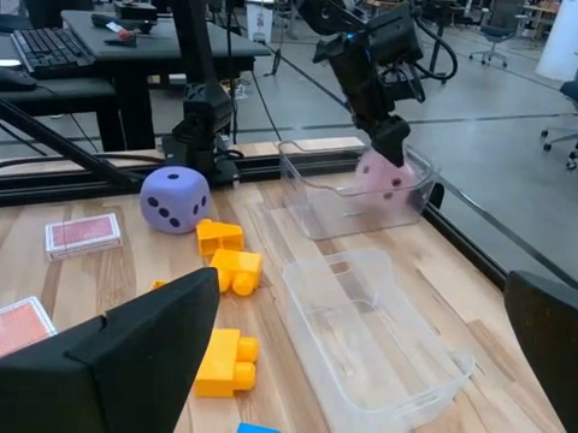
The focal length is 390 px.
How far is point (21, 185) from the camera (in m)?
0.646
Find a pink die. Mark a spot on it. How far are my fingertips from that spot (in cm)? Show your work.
Where the fingertips would meet: pixel (365, 285), depth ≈ 10.9 cm
Pink die: pixel (384, 181), depth ≈ 67.8 cm
Forward = object depth - fingertip depth = 67.8 - 10.9 = 56.9 cm
Right of the fingertips ≈ 8.8 cm
Down from the fingertips ≈ -8.4 cm
Total distance = √(forward² + right² + down²) = √(56.9² + 8.8² + (-8.4)²) = 58.2 cm
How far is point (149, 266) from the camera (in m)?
0.545
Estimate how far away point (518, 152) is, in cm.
355.3
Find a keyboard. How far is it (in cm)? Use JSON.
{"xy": [55, 55], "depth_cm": 101.6}
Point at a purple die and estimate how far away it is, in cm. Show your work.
Position in the image: (176, 188)
Edge pixels: (140, 199), (208, 199)
Span in pixels = 208 - 140 = 68 px
True span ≈ 9.9 cm
Depth = focal length · true span / span in pixels = 390 · 9.9 / 68 = 56.8 cm
